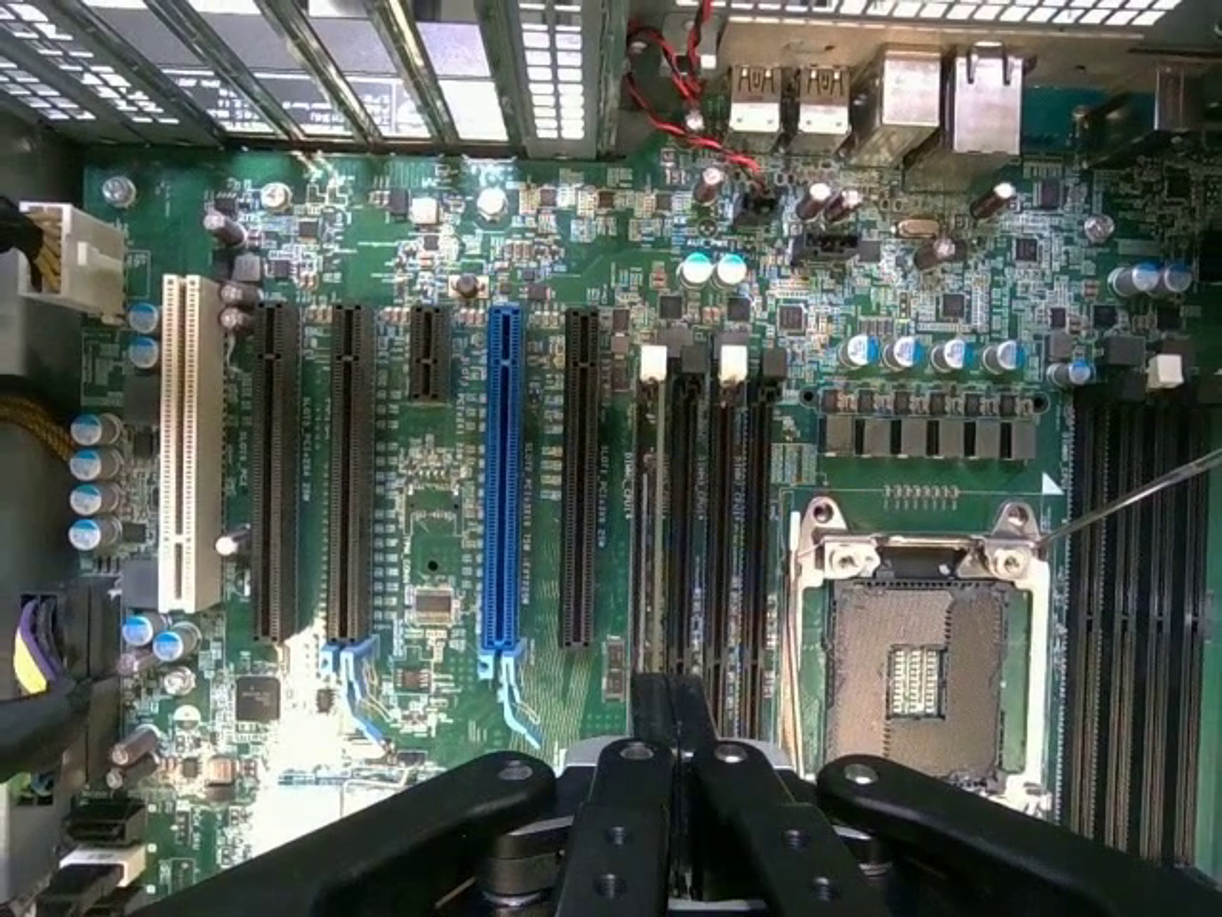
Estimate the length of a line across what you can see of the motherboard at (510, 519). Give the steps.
Actual span ≈ 26.4 cm
Edge pixels: (113, 522), (1066, 516)
Apparent span = √((1066 − 113)² + (522 − 516)²) = 953 px
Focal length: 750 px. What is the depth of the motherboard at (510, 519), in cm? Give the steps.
Distance from the camera = focal length × actual span ÷ apparent span = 750 × 26.4 ÷ 953 = 20.8 cm
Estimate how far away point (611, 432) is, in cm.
20.8
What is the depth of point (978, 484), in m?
0.21
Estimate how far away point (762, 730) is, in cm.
20.8
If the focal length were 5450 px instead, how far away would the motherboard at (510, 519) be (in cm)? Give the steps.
Distance from the camera = focal length × actual span ÷ apparent span = 5450 × 26.4 ÷ 953 = 151.0 cm
